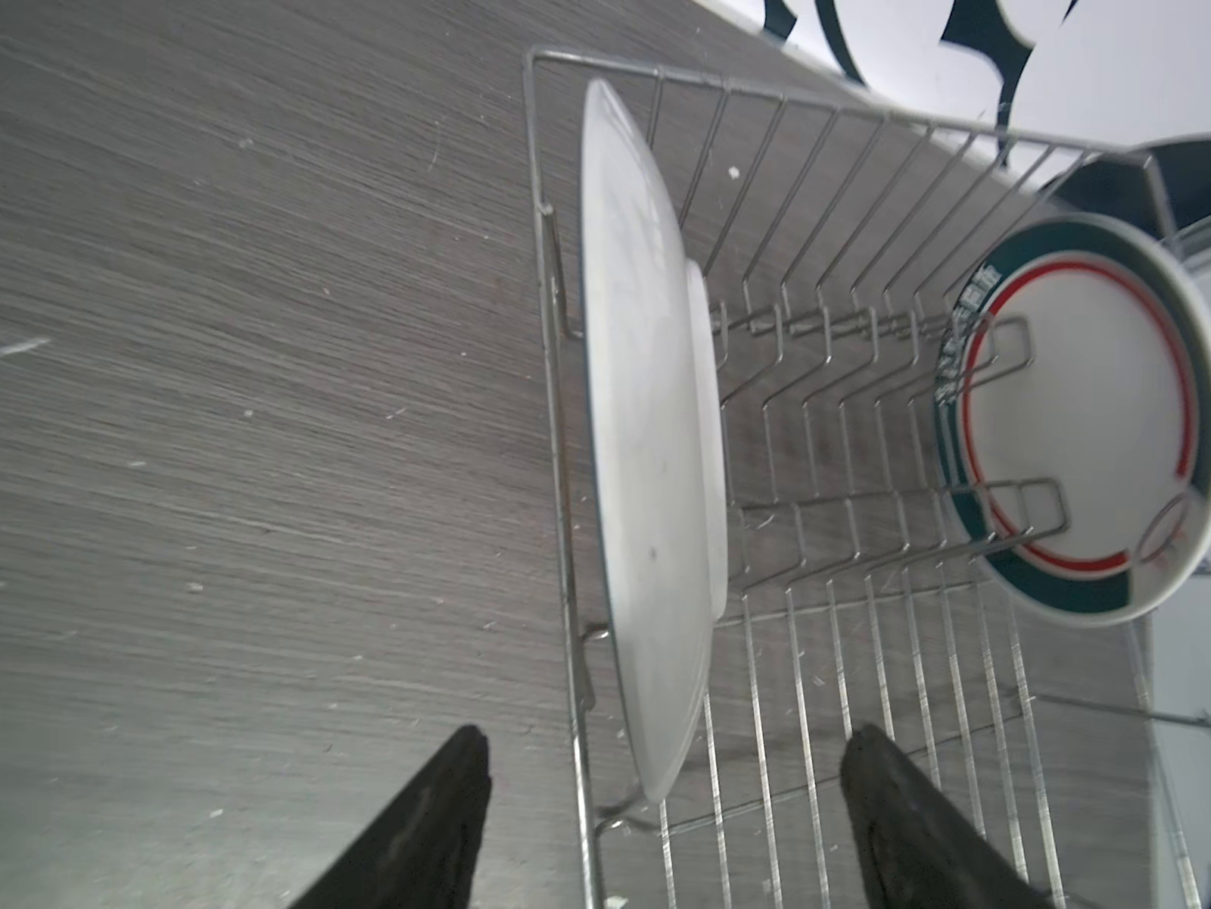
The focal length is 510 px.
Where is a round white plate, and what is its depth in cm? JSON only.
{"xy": [1079, 417], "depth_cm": 24.1}
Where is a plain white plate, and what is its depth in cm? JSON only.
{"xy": [653, 472], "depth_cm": 9.0}
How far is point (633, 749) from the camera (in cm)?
9.8
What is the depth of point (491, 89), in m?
0.288
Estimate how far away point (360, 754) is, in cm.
22.0
